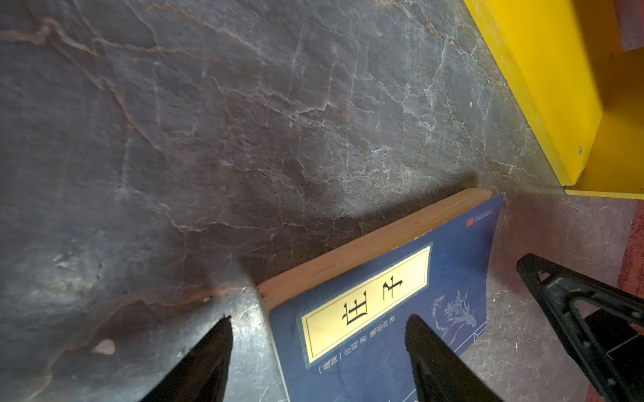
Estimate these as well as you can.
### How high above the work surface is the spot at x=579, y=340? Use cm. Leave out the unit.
7.5

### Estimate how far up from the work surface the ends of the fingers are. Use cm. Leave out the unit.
3.4

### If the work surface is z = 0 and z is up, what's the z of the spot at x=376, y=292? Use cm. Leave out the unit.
1.7

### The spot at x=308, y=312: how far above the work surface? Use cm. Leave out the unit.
1.9

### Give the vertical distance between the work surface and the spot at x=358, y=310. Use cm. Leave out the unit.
1.5

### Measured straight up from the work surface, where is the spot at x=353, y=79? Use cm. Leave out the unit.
0.0

